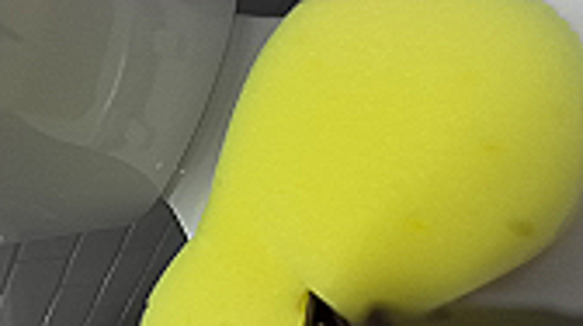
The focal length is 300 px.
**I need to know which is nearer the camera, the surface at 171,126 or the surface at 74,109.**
the surface at 74,109

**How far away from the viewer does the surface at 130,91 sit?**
24.2 centimetres

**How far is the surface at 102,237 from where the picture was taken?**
53.6 centimetres

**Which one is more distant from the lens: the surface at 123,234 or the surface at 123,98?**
the surface at 123,234

